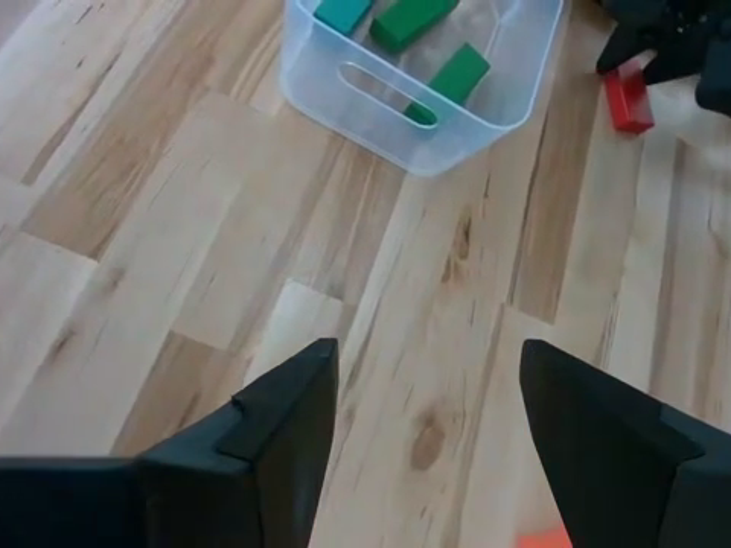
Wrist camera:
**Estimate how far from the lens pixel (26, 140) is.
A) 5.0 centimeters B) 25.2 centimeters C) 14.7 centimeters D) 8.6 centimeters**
B

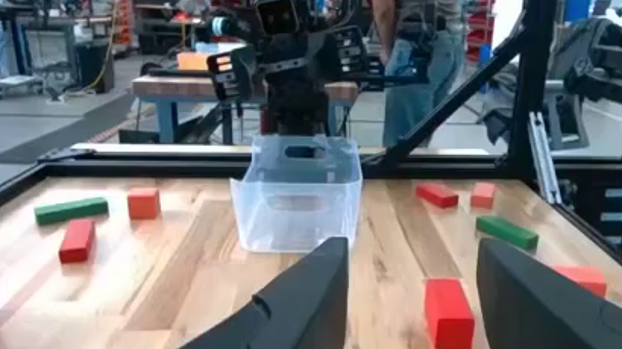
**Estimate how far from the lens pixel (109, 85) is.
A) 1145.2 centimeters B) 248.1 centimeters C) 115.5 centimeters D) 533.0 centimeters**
D

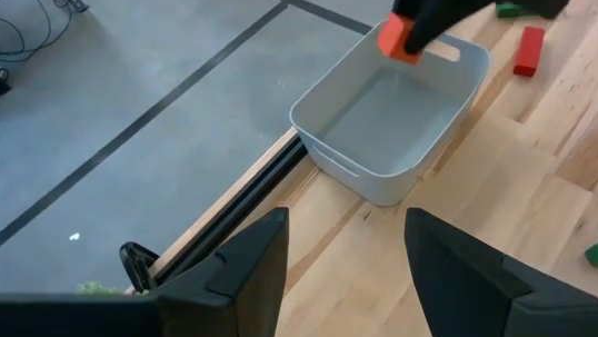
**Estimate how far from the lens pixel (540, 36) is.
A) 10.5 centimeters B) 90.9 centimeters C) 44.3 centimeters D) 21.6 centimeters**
C

